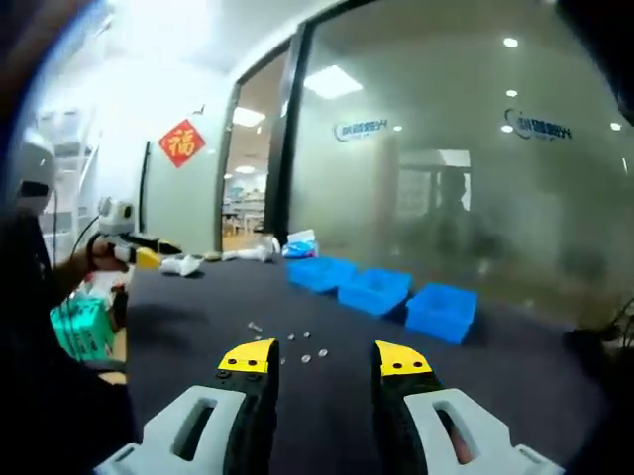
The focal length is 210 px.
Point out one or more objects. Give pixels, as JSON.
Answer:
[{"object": "green basket", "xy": [81, 326]}, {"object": "bins", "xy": [379, 291]}]

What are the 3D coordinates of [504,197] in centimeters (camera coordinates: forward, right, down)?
(40.6, 48.1, -12.7)

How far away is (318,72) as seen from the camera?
2.676ft

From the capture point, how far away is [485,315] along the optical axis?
366 millimetres

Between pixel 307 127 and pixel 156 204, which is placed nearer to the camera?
pixel 307 127

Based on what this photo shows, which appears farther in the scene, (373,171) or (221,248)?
(221,248)

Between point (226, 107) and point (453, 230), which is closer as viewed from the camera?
point (453, 230)

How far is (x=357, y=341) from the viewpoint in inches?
11.64

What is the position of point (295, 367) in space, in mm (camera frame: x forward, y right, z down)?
(227, -39, 154)

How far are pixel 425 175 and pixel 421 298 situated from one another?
0.385m

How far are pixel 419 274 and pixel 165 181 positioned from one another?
1.829 metres

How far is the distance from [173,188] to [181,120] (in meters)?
0.607

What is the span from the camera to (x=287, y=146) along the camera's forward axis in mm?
958

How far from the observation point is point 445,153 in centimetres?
51.2

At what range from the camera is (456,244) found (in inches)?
20.50

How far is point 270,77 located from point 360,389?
6.006 ft

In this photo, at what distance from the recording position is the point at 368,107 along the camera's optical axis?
2.185ft

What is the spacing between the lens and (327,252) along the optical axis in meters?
0.863
